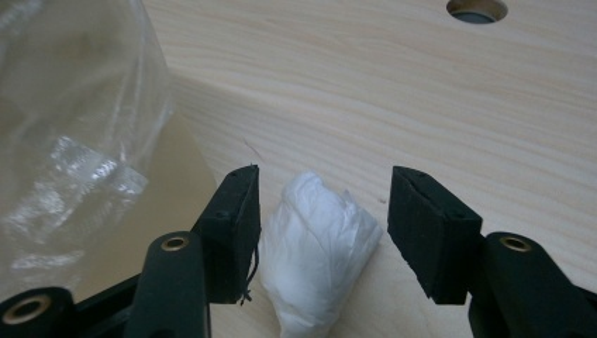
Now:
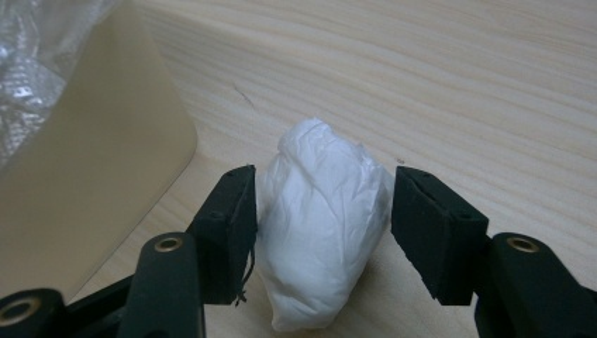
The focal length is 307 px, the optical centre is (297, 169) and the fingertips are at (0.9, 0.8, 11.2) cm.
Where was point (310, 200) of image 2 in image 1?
[305, 239]
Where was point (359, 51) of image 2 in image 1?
[347, 107]
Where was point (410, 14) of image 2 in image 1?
[389, 73]
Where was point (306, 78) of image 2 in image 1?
[304, 132]
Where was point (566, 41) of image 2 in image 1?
[519, 92]
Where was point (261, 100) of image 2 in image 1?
[267, 153]
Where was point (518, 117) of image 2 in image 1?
[479, 160]
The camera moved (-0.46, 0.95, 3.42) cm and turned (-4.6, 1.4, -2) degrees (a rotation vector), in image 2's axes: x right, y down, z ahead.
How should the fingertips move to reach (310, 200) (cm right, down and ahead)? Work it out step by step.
Same point in image 1: (305, 239)
Lens distortion: small
Without the rotation = (305, 239) rotated by (4.6, -1.4, 2) degrees = (295, 214)
Parallax in x = 295 - 310 = -15 px
Pixels from centre = 295 - 297 = -2 px
Depth = (focal length * move right - pixels from centre * move ahead) / parallax = (307 * (-0.46) - (-2) * 3.42) / (-15) = (-141.22 - (-6.84)) / (-15) = -134.38 / (-15) = 9.0 cm
Right of the camera = (x - centre x) * depth / focal length = (310 - 297) * 9.0 / 307 = 0.4 cm
Down from the camera = (y - centre y) * depth / focal length = (200 - 169) * 9.0 / 307 = 0.9 cm
Offset = (right, down, depth) - fingertips = (0.4, 0.9, 9.0) - (0.9, 0.8, 11.2) = (-0.5, 0.1, -2.2) cm
Between the fingers? yes
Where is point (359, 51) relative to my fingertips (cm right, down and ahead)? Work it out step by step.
Same point in image 1: (347, 107)
Lens distortion: small
Without the rotation = (347, 107) rotated by (4.6, -1.4, 2) degrees = (343, 83)
Parallax in y = 83 - 51 = 32 px
Pixels from centre = 83 - 169 = -86 px
Depth = (focal length * move down - pixels from centre * move ahead) / parallax = (307 * 0.95 - (-86) * 3.42) / 32 = (291.65 - (-294.12)) / 32 = 585.77 / 32 = 18.3 cm
Right of the camera = (x - centre x) * depth / focal length = (359 - 297) * 18.3 / 307 = 3.7 cm
Down from the camera = (y - centre y) * depth / focal length = (51 - 169) * 18.3 / 307 = -7.0 cm
Offset = (right, down, depth) - fingertips = (3.7, -7.0, 18.3) - (0.9, 0.8, 11.2) = (2.8, -7.8, 7.1) cm
Between the fingers? no
